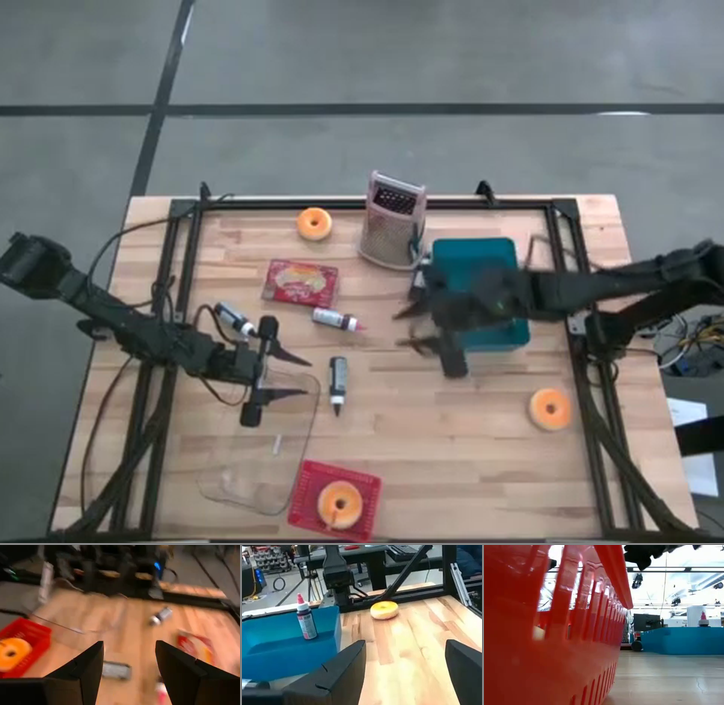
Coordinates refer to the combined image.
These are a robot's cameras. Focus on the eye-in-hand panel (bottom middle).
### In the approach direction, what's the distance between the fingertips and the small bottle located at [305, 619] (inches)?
~14.5 in

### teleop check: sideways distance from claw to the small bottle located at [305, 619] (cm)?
21.7 cm left

